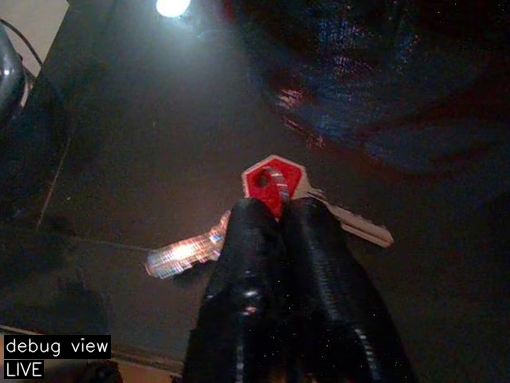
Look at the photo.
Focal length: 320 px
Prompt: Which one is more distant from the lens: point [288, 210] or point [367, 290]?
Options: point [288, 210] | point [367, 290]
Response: point [288, 210]

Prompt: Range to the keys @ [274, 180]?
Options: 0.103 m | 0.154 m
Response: 0.103 m

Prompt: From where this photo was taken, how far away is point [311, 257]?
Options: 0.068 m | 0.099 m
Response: 0.068 m

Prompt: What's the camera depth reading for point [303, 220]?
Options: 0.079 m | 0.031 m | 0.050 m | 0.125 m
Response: 0.079 m

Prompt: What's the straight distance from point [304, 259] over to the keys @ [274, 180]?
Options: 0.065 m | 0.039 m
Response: 0.039 m

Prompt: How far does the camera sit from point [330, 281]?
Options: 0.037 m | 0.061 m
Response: 0.061 m

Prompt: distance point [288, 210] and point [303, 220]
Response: 0.009 m

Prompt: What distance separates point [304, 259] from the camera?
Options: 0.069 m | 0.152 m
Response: 0.069 m

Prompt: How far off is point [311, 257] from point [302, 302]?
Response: 0.010 m

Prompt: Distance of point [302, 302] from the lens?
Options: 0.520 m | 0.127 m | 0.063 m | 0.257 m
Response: 0.063 m

